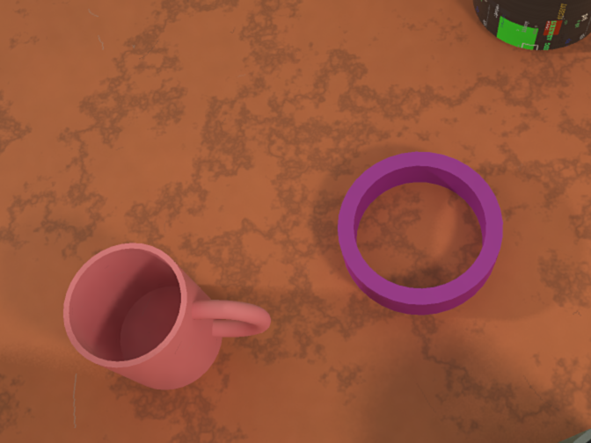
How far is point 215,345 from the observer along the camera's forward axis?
16.85 inches

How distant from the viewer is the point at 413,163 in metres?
0.436

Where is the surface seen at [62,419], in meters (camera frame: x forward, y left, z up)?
(0.437, 0.138, -0.118)

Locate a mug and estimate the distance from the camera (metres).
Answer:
(144, 310), 0.449 metres

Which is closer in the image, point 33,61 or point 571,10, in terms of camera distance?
point 571,10

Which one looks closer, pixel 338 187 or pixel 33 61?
pixel 338 187

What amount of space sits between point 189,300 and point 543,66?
0.276m

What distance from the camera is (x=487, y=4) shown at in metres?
0.463

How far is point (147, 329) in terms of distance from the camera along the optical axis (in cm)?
44.5

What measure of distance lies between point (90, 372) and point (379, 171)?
21.2 cm

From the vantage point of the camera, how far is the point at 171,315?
1.463ft

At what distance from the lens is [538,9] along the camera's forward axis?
1.426ft

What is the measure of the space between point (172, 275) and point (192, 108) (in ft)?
0.434

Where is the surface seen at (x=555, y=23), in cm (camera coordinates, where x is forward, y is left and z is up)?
(44.5, -15.9, 12.1)

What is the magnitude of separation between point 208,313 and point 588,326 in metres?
0.213

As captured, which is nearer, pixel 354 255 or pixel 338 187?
pixel 354 255

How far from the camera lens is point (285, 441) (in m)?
0.413

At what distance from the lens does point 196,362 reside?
41.2 cm
